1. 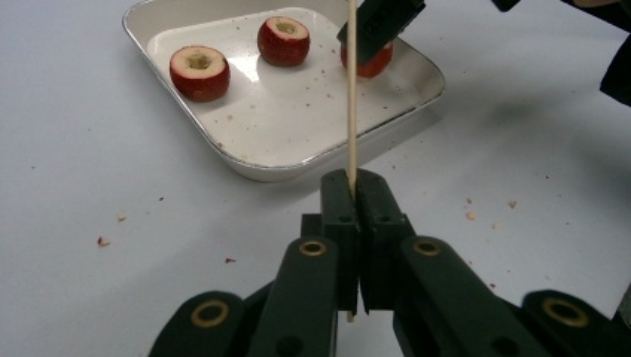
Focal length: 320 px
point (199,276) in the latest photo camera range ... 11.8 cm.
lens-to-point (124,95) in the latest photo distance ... 16.6 cm.
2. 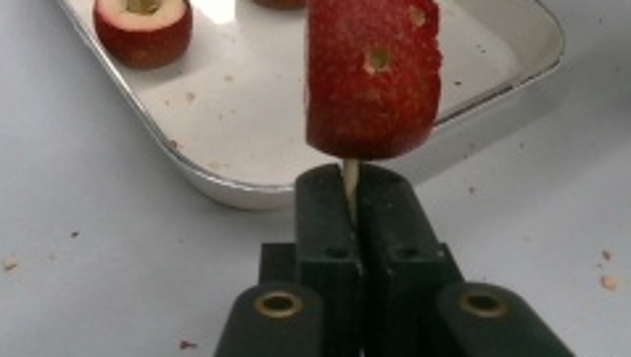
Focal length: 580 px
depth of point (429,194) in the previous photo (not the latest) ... 16.2 cm.
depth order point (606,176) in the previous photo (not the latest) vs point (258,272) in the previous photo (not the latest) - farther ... Point (606,176) in the previous photo (not the latest).
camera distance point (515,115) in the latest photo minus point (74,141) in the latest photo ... 4.3 cm.
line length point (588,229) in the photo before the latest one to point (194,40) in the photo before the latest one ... 24.8 cm.
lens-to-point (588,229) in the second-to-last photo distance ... 16.6 cm.
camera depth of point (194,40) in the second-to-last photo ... 20.1 cm.
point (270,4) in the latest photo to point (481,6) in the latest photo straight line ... 8.4 cm.
